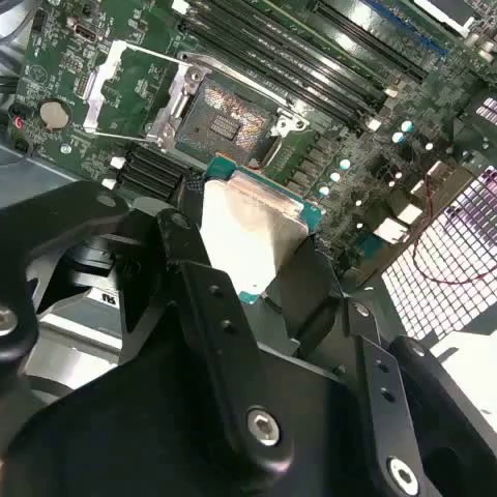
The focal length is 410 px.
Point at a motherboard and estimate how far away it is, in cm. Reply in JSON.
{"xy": [338, 98], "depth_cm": 28.7}
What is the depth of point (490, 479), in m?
0.081
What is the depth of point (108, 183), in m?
0.312
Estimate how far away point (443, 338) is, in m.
0.238
